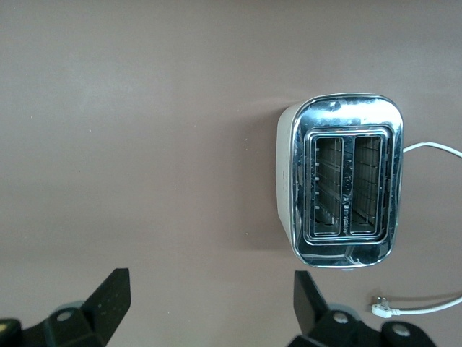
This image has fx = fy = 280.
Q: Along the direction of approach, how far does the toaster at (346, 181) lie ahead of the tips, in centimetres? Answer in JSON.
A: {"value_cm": 23.2}
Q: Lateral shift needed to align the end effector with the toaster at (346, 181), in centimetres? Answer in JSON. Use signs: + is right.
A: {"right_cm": 17.4}
